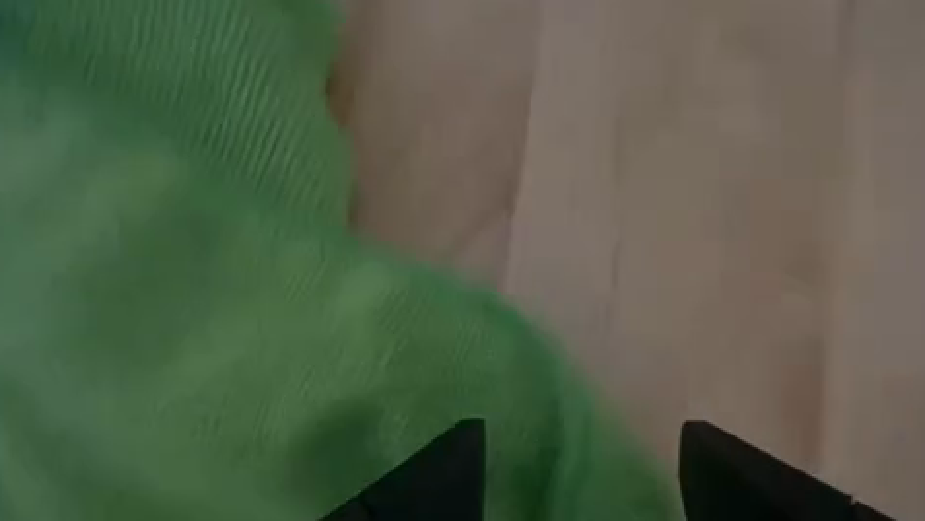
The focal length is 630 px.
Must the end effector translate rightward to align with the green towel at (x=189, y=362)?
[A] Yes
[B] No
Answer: B
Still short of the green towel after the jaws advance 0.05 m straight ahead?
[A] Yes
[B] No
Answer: B
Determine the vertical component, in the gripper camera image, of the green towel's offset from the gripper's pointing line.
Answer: 0.006 m up
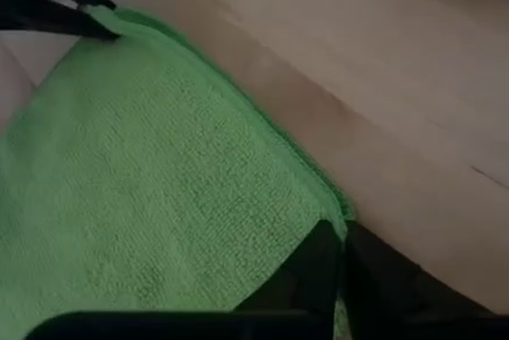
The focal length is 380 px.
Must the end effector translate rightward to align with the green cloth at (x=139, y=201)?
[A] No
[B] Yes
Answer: A
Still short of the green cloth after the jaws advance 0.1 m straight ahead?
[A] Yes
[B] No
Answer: B
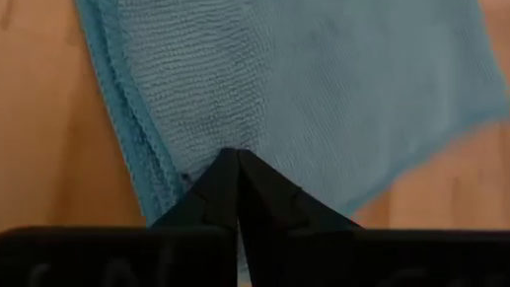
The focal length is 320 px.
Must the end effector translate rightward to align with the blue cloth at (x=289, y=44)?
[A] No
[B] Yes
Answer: B
